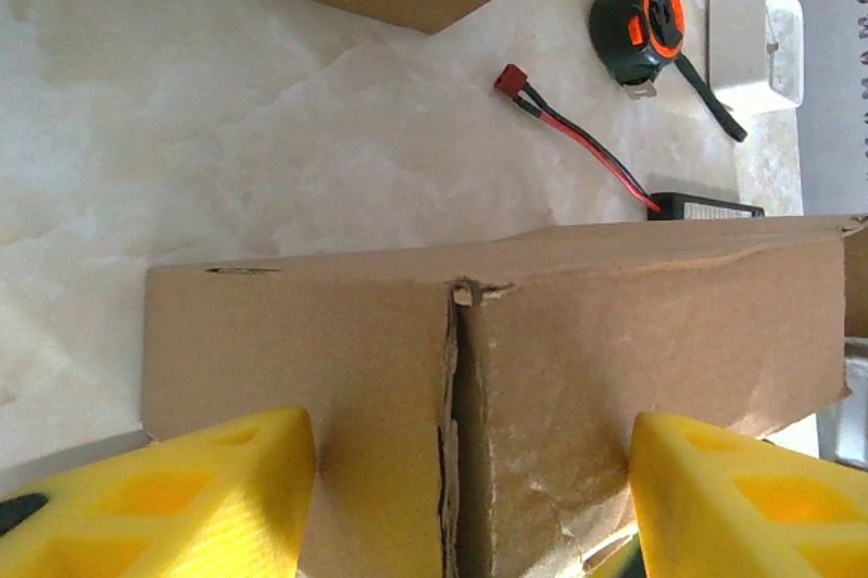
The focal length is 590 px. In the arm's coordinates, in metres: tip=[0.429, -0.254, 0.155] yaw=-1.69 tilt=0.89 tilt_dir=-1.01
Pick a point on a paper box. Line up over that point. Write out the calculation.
Paper box: at (627, 325)
Where the gripper would land: (472, 439)
Gap right in the picture ≈ 0.020 m
Gap up in the picture ≈ 0.018 m
Picture right, in the arm's axes = (cos(yaw), sin(yaw)) = (cos(-1.69), sin(-1.69)) = (-0.119, -0.993)
Picture up, in the arm's axes = (-sin(yaw), cos(yaw)) = (0.993, -0.119)
Move = gap right * picture right + gap up * picture up = 0.020 * (-0.119, -0.993) + 0.018 * (0.993, -0.119) = (0.015, -0.022) m
Goal = tip + move = (0.429, -0.254) + (0.015, -0.022) = (0.444, -0.276) m
Length of the move = sqrt(0.015^2 + (-0.022)^2) = 0.027 m
Already lined up (within 0.02 m)? 0.027 >= 0.02, so no
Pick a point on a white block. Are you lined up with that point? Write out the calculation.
White block: at (756, 45)
Where the gripper would land: (472, 439)
Gap right in the picture ≈ 0.362 m
Gap up in the picture ≈ 0.180 m
Picture right, in the arm's axes = (cos(yaw), sin(yaw)) = (cos(-1.69), sin(-1.69)) = (-0.119, -0.993)
Picture up, in the arm's axes = (-sin(yaw), cos(yaw)) = (0.993, -0.119)
Move = gap right * picture right + gap up * picture up = 0.362 * (-0.119, -0.993) + 0.180 * (0.993, -0.119) = (0.136, -0.381) m
Goal = tip + move = (0.429, -0.254) + (0.136, -0.381) = (0.565, -0.635) m
Length of the move = sqrt(0.136^2 + (-0.381)^2) = 0.405 m
Lined up (within 0.02 m)? 0.405 >= 0.02, so no
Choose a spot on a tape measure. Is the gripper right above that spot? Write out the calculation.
Tape measure: at (639, 24)
Where the gripper would land: (472, 439)
Gap right in the picture ≈ 0.216 m
Gap up in the picture ≈ 0.156 m
Picture right, in the arm's axes = (cos(yaw), sin(yaw)) = (cos(-1.69), sin(-1.69)) = (-0.119, -0.993)
Picture up, in the arm's axes = (-sin(yaw), cos(yaw)) = (0.993, -0.119)
Move = gap right * picture right + gap up * picture up = 0.216 * (-0.119, -0.993) + 0.156 * (0.993, -0.119) = (0.129, -0.233) m
Goal = tip + move = (0.429, -0.254) + (0.129, -0.233) = (0.558, -0.487) m
Length of the move = sqrt(0.129^2 + (-0.233)^2) = 0.266 m
Lined up (within 0.02 m)? 0.266 >= 0.02, so no
